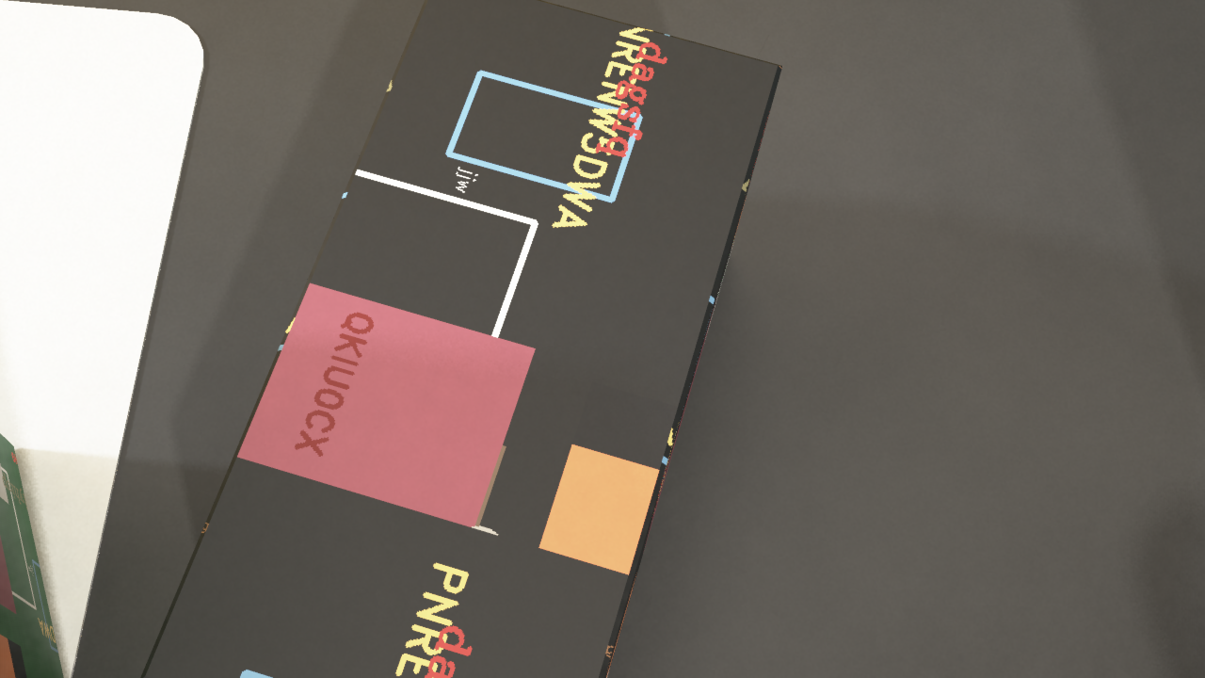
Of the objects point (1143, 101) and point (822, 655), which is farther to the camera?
point (1143, 101)

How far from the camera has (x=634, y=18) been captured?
1.108 ft

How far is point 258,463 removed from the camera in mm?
215

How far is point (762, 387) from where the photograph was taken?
0.30 meters

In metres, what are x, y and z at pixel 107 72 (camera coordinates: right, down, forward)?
(-0.112, -0.060, 0.325)

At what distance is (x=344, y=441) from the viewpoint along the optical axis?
0.22m

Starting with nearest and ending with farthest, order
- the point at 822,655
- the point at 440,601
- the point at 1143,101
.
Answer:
the point at 440,601 → the point at 822,655 → the point at 1143,101

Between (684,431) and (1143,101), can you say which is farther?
(1143,101)

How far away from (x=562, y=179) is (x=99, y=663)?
5.19 inches

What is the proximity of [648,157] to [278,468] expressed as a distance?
7.8 centimetres

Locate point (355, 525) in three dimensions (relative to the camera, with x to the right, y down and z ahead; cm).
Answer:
(-3.6, 2.8, 21.2)

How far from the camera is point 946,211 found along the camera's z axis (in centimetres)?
32.1

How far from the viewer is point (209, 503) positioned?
28.8 cm

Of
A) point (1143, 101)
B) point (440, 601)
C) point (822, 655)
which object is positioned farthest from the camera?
point (1143, 101)

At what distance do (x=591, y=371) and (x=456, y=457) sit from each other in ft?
0.08

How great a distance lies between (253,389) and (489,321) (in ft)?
0.30

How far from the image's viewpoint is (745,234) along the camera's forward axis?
0.32 m

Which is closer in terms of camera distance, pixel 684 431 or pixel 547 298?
pixel 547 298

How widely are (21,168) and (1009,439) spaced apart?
221 millimetres

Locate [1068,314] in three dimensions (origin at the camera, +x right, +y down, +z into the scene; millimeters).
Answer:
(101, -5, 312)

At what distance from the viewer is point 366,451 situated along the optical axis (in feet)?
0.71

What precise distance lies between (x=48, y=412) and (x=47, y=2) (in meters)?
0.10

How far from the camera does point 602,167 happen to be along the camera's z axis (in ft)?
0.78
